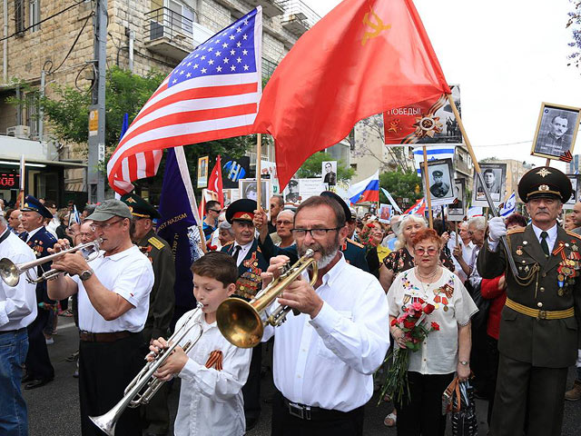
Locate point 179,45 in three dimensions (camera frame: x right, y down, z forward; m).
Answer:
(-5.18, -8.02, 20.95)

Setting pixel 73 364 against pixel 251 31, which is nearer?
pixel 251 31

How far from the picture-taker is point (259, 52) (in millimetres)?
5125

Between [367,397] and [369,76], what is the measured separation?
2.67 meters

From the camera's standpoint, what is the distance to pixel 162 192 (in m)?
5.78

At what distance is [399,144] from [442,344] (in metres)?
2.44

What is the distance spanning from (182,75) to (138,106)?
11951 mm

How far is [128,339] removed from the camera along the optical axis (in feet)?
11.4

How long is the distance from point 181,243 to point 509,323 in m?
3.88

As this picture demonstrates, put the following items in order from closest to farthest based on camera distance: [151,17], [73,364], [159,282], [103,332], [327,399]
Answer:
[327,399] < [103,332] < [159,282] < [73,364] < [151,17]

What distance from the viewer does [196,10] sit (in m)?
23.7

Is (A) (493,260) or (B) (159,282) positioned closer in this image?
(A) (493,260)

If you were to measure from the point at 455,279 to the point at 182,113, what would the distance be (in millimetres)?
3262

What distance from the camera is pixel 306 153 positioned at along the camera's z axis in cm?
392

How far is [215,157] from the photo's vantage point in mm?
16828

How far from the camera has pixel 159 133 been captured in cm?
487

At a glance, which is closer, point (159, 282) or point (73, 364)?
point (159, 282)

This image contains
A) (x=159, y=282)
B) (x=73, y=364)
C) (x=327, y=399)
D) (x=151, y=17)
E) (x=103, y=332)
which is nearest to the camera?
(x=327, y=399)

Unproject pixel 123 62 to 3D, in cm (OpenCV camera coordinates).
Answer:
(-737, -685, 1980)

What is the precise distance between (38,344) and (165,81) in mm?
3713

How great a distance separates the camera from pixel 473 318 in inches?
192

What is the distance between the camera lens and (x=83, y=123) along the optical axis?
15.9 m

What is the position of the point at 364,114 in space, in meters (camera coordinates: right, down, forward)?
(0.63, -0.88, 3.84)
